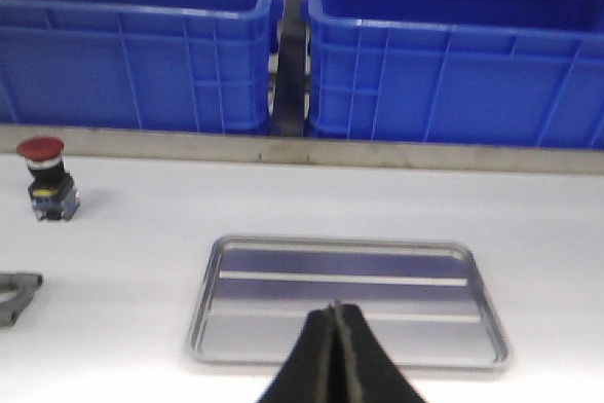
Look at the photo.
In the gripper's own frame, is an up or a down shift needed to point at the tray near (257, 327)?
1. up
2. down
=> 2
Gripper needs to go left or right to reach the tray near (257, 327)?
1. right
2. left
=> 2
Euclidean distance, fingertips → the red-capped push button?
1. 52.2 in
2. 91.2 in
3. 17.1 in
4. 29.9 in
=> 3
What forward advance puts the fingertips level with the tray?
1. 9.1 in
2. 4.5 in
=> 1
